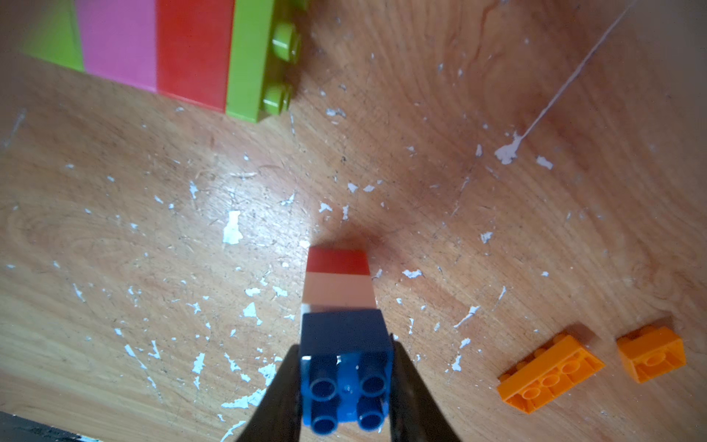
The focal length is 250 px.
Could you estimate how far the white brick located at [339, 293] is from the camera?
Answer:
0.107 m.
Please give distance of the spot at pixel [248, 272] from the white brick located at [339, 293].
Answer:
0.062 m.
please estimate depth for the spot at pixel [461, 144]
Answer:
0.117 m.
